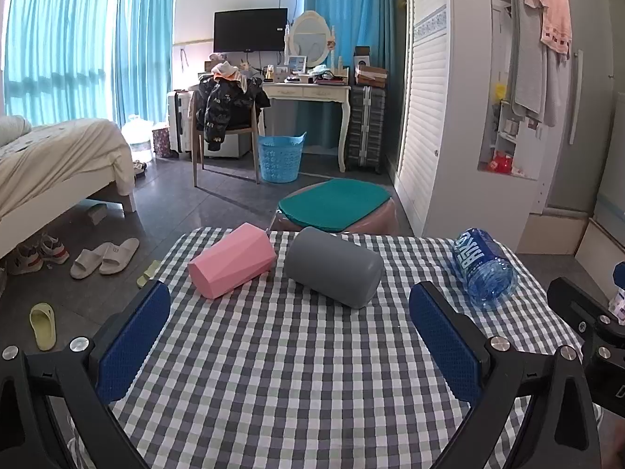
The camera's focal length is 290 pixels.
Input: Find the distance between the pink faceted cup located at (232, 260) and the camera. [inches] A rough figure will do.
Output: 13 in.
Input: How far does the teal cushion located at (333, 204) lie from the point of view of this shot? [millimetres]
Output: 694 mm.
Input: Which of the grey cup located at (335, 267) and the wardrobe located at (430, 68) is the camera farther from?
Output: The wardrobe.
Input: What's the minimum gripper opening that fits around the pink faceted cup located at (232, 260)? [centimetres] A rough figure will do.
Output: 6 cm.
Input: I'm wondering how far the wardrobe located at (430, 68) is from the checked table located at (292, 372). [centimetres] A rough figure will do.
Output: 152 cm.
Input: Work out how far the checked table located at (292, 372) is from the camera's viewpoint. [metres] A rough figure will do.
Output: 0.24 m.
